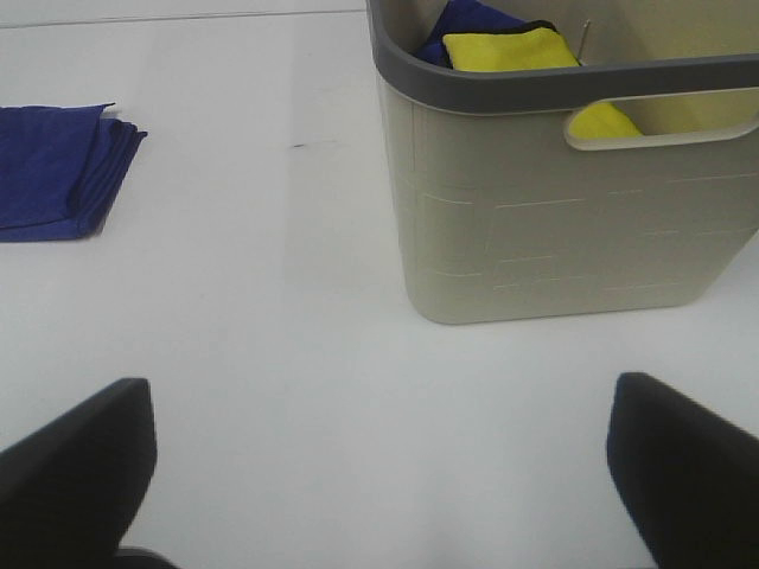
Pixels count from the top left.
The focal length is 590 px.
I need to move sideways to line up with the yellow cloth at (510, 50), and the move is 0.116 m to the right.
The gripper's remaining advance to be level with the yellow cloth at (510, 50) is 0.419 m.
